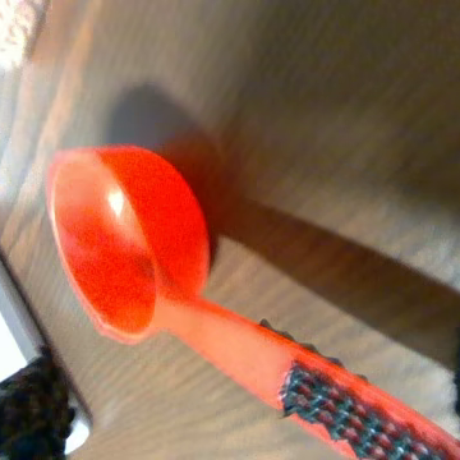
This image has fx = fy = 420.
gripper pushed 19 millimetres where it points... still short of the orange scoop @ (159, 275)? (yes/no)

yes

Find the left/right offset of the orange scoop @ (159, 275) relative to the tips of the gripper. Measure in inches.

Approximately 1.1 inches left.

